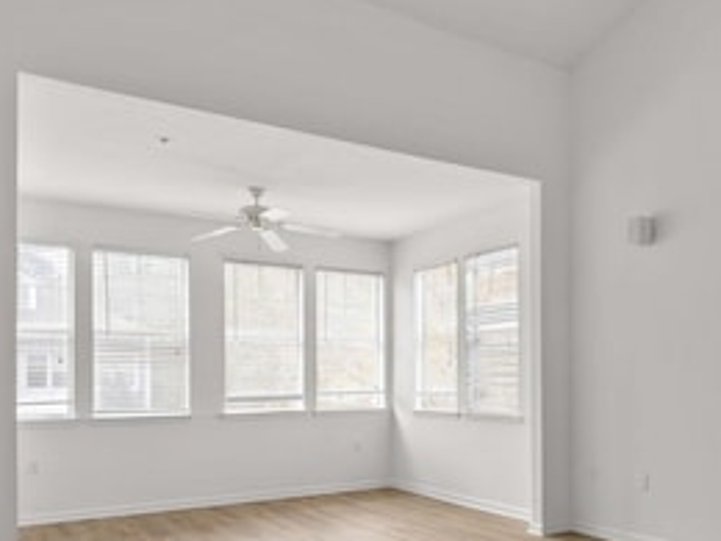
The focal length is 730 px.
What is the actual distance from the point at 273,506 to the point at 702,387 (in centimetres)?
415

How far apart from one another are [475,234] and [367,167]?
5.99ft

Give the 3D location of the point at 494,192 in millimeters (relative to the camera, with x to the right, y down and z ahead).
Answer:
(1150, -611, 6040)

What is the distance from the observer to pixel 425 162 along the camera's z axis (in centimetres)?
505

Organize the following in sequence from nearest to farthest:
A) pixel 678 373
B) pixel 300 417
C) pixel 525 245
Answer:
pixel 678 373
pixel 525 245
pixel 300 417

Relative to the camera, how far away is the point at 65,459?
642 centimetres

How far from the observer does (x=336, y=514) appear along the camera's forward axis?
6.24 metres

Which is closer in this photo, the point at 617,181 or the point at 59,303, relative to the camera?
the point at 617,181

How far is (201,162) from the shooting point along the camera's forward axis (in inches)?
215

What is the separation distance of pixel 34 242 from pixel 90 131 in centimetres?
219

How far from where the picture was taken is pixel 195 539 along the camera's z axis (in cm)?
542

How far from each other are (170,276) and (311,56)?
10.5ft

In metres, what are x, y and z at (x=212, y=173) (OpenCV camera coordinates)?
(-1.02, -0.66, 5.73)

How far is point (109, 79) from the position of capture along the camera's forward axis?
4.06m

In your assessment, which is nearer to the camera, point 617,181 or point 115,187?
point 617,181

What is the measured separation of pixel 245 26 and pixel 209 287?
3303mm

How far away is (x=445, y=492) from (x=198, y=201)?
3.48m

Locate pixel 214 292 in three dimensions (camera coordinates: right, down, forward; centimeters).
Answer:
(-131, 27, 728)

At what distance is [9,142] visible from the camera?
390cm

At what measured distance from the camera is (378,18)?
15.9 ft

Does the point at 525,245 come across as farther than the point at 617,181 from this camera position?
Yes

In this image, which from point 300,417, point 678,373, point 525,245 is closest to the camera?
point 678,373

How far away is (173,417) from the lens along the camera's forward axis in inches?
270
